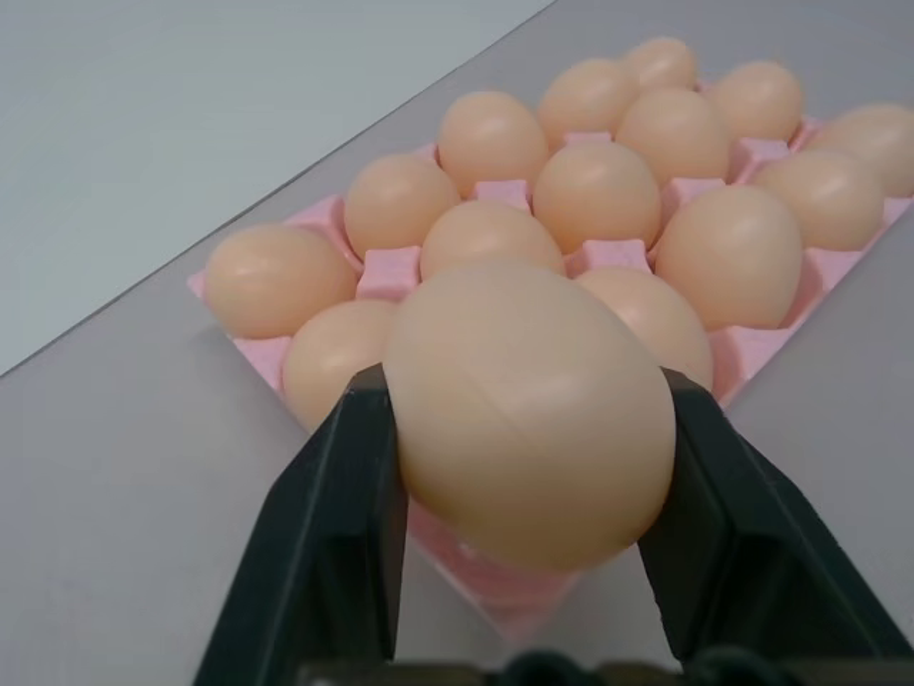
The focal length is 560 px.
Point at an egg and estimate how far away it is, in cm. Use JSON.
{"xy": [531, 403], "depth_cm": 6.8}
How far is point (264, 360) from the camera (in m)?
0.148
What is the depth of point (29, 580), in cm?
14.3
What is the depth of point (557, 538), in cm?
7.1
